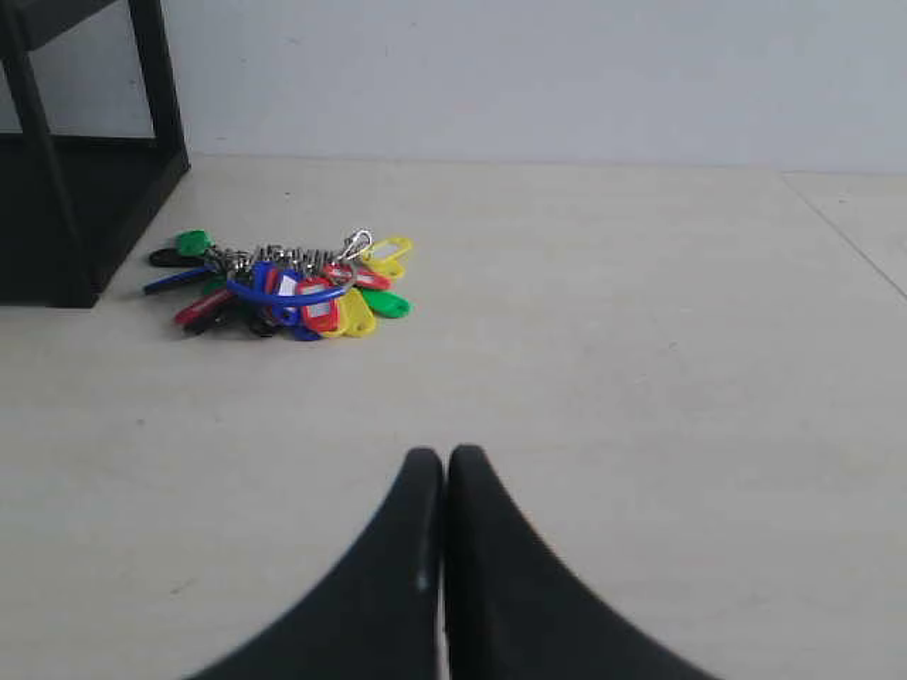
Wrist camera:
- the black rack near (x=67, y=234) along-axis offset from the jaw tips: 31.3 cm
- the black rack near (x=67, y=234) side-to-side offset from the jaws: 22.6 cm left
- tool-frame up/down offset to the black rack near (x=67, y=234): 3.2 cm down
